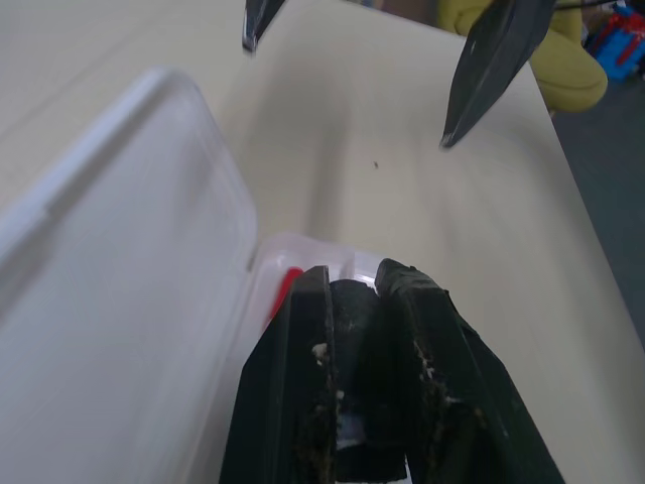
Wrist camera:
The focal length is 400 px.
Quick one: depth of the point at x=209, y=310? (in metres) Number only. 0.168
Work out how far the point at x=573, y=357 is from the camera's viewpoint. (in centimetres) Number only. 21.5
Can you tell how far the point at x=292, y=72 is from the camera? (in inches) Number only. 13.2
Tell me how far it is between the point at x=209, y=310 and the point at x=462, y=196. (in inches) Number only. 7.7
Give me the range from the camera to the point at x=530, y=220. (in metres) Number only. 0.282
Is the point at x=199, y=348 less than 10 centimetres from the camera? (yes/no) No.
